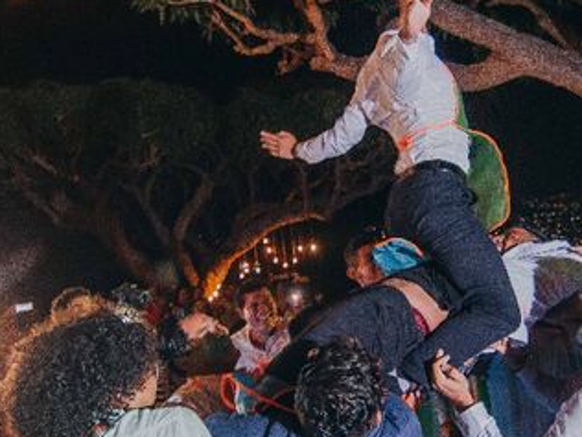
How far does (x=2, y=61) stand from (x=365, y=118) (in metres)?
15.4

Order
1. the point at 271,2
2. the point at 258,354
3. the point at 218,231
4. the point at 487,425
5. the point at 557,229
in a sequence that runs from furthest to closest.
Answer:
1. the point at 218,231
2. the point at 557,229
3. the point at 271,2
4. the point at 258,354
5. the point at 487,425

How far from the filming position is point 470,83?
700cm

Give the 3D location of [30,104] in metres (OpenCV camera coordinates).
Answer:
(-4.79, -2.12, 15.36)

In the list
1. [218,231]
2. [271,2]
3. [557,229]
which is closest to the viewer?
[271,2]

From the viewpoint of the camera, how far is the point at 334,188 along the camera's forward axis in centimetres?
1740

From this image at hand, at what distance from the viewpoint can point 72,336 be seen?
2.12 m

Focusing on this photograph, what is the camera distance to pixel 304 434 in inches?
85.0

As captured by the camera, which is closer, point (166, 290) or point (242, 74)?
point (166, 290)

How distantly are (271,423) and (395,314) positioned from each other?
0.77 metres

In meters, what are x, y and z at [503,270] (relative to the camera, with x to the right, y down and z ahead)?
(0.82, 0.20, 3.01)

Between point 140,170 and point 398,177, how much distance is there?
1342 centimetres

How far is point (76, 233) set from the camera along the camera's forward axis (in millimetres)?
18901

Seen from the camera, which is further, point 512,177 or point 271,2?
point 512,177

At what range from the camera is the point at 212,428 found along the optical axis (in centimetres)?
231

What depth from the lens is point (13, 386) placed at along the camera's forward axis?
210 centimetres

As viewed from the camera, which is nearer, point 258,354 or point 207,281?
point 258,354

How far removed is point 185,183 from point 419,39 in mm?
15498

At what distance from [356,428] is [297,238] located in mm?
18978

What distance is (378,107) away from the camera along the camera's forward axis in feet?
11.6

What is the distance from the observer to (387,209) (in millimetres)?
3352

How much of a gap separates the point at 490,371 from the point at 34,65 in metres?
16.2

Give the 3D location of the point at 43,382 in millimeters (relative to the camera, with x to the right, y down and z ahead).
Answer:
(-611, 409, 2058)
